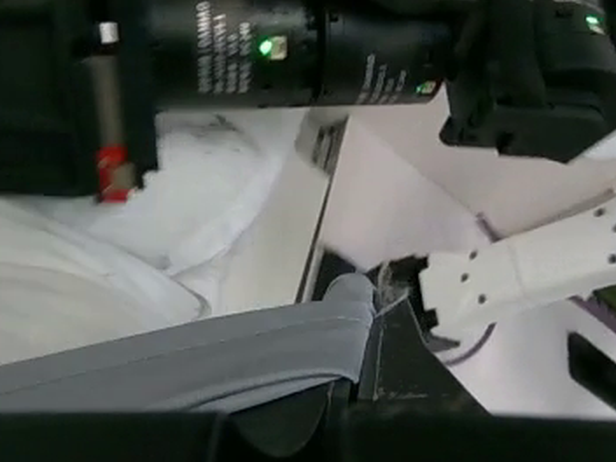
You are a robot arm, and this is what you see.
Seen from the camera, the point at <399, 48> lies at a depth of 24.1cm.
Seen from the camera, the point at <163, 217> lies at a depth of 28.3cm.
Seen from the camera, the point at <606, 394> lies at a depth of 94.5cm.
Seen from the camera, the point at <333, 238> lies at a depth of 71.5cm.
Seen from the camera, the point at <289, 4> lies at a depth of 23.2cm.
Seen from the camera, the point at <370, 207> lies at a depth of 77.2cm.
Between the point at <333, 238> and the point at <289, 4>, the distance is 49.2cm.
